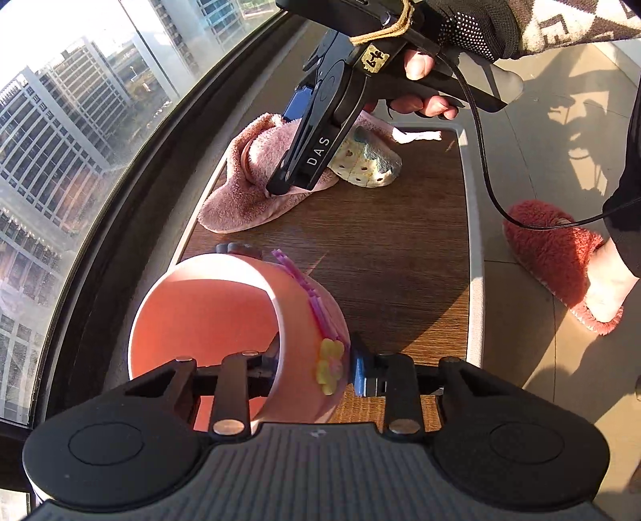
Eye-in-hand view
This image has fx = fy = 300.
- Is it the case that the spot at (x=487, y=401) lies farther from the camera than the spot at (x=551, y=116)? Answer yes or no.
= no
- Where in the image can you see the wooden table?
= (x=401, y=249)
- Checking: how far is the spot at (x=220, y=420) from the spot at (x=449, y=26), in cm? Just the number.
= 22.2
- Give a pixel on a red slipper, and its distance along the optical axis in cm.
= (x=553, y=241), 30.8 cm
- Estimate, in the real 3D scene, the distance from the spot at (x=130, y=261) to the pink round container @ (x=200, y=313). Answer in cm. Just the number.
= 20.5
